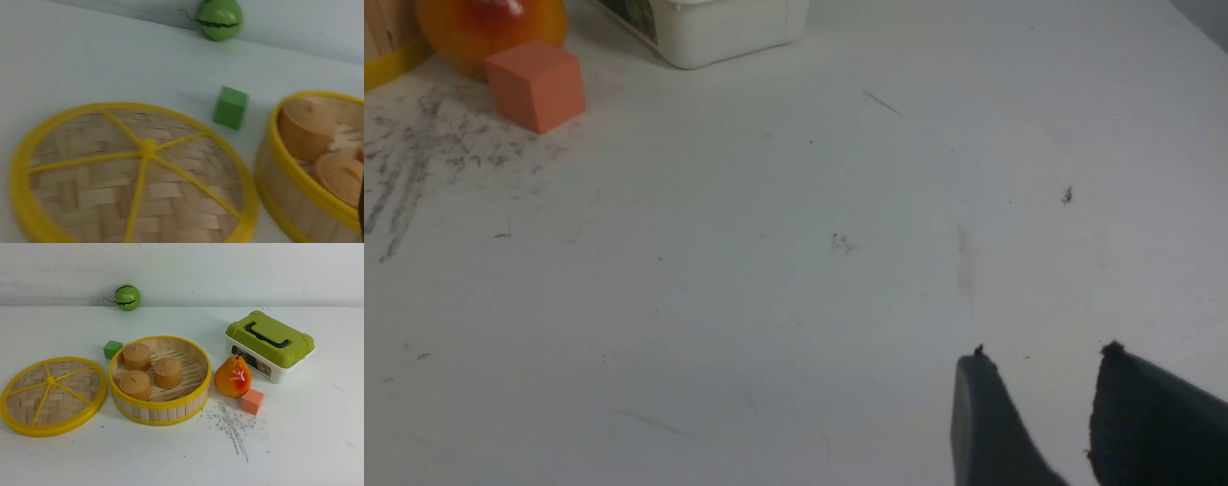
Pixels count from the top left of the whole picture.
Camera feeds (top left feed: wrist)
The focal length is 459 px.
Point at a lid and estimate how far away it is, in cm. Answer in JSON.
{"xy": [132, 176], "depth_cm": 38.5}
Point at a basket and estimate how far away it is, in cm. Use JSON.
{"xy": [290, 192], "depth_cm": 41.1}
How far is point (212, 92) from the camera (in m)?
0.60
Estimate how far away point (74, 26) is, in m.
0.65
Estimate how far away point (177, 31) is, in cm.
72.9
